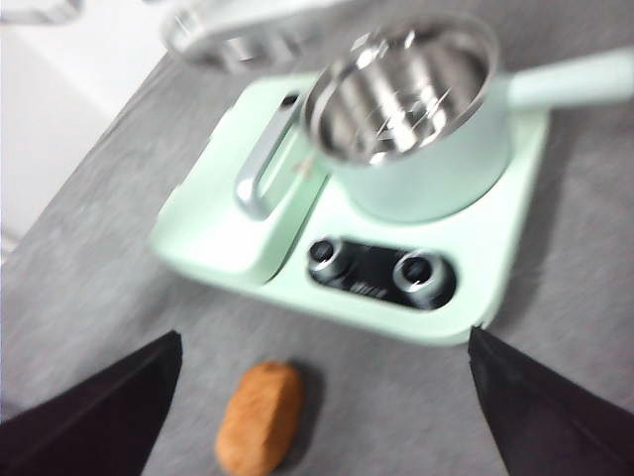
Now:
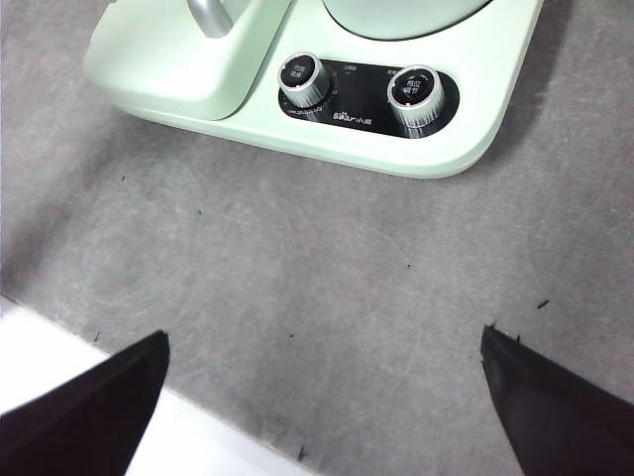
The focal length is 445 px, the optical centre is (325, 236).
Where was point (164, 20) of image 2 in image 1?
[220, 204]
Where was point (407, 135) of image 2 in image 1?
[418, 306]
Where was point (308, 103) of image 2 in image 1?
[331, 275]
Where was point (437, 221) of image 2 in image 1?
[452, 385]
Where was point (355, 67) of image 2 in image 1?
[371, 248]
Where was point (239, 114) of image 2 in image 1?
[273, 281]
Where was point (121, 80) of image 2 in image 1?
[177, 252]
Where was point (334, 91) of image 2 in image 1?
[353, 267]
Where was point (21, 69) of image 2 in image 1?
[99, 227]
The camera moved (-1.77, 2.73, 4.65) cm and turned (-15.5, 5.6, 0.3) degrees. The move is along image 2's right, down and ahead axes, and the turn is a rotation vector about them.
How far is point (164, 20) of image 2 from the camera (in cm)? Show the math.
Same point in image 1: (220, 204)
Lens distortion: small
Corrected for the turn = (220, 204) rotated by (15.5, -5.6, -0.3) degrees = (164, 75)
Shift in y = 75 - 20 = 55 px
Pixels from centre = 75 - 236 = -161 px
Depth = (focal length × move down - pixels from centre × move ahead) / shift = (445 × 2.73 - (-161) × 4.65) / 55 = (1214.85 - (-748.65)) / 55 = 1963.5 / 55 = 35.7 cm
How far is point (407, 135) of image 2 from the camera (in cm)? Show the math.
Same point in image 1: (418, 306)
Lens distortion: small
Corrected for the turn = (418, 306) rotated by (15.5, -5.6, -0.3) degrees = (373, 184)
Shift in y = 184 - 135 = 49 px
Pixels from centre = 184 - 236 = -52 px
Depth = (focal length × move down - pixels from centre × move ahead) / shift = (445 × 2.73 - (-52) × 4.65) / 49 = (1214.85 - (-241.8)) / 49 = 1456.65 / 49 = 29.7 cm
